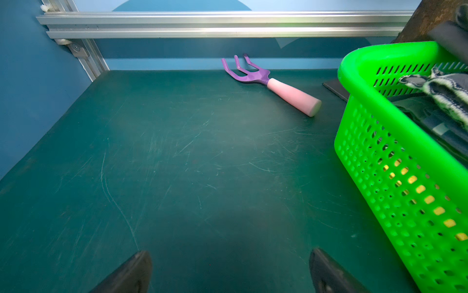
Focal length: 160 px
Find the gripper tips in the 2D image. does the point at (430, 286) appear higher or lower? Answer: Lower
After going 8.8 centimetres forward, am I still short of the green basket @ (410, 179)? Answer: No
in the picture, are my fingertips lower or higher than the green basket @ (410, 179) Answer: Lower
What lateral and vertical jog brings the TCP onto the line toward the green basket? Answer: 14.2 centimetres right / 1.0 centimetres up
